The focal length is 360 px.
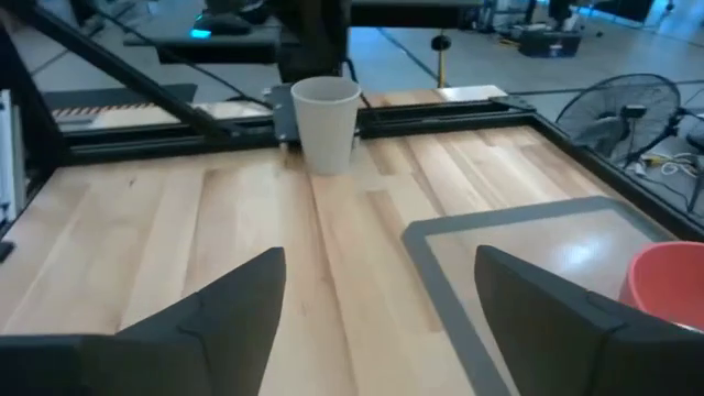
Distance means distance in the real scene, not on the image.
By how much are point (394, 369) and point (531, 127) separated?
0.496 m

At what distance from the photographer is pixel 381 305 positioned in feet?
1.044

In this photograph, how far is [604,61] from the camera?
374.9 cm

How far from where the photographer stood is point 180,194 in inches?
17.15

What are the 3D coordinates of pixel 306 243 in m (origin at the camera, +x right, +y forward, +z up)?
(-0.045, 0.375, -0.046)

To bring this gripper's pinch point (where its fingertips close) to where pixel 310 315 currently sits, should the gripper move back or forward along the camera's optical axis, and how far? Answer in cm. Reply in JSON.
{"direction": "forward", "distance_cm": 19.9}

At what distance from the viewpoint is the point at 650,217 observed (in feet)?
1.381

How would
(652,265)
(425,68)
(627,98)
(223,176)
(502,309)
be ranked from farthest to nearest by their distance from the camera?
(425,68), (627,98), (223,176), (652,265), (502,309)

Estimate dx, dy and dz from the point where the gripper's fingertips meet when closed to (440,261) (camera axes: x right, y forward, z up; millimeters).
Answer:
(82, 251, -43)

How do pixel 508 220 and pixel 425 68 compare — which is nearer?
pixel 508 220

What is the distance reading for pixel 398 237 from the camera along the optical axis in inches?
15.21

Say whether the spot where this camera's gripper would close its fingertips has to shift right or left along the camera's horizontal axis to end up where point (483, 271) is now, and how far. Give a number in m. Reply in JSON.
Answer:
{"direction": "right", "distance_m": 0.027}

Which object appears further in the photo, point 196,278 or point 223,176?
point 223,176

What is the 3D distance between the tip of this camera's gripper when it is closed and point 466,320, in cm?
23.4

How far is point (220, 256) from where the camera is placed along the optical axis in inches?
14.11

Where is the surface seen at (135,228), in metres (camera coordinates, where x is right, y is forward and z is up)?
(-0.232, 0.387, -0.031)

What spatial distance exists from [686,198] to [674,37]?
4065 millimetres

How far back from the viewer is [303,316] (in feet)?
1.007

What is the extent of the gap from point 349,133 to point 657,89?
1.919 m

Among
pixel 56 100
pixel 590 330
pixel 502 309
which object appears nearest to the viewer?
pixel 590 330

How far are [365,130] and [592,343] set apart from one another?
0.507 meters

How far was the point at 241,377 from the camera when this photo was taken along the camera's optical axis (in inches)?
2.89

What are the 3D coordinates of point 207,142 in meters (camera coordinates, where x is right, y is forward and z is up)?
(-0.200, 0.503, 0.082)

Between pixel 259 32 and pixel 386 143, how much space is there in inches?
17.82

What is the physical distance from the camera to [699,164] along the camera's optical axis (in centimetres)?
205.8

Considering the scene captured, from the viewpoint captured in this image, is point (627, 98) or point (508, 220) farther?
point (627, 98)

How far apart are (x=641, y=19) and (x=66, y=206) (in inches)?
259.02
